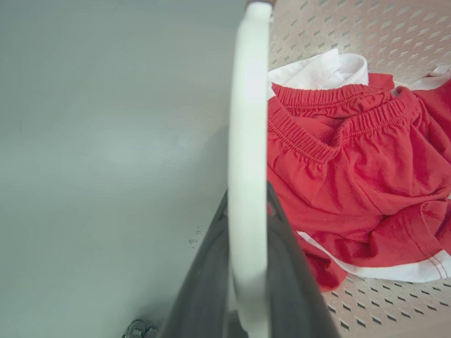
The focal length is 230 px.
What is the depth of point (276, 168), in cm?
17.9
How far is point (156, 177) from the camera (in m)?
0.221
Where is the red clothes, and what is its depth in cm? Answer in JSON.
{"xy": [360, 169], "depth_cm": 19.1}
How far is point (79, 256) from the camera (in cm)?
20.6
